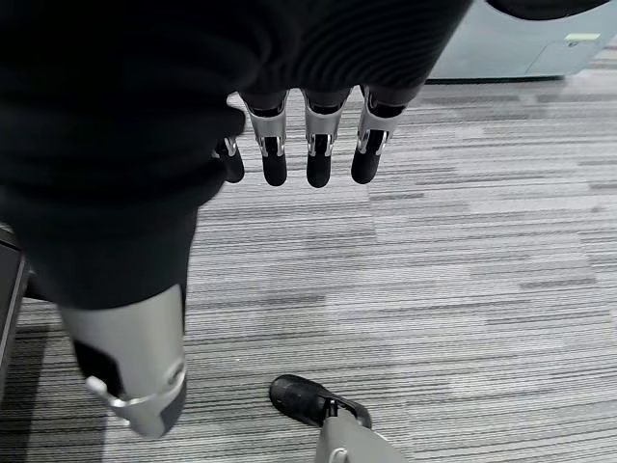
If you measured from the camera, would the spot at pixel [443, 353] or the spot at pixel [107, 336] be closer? The spot at pixel [107, 336]
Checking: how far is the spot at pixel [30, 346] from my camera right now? Approximately 22 inches
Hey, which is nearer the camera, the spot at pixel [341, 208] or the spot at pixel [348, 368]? The spot at pixel [348, 368]
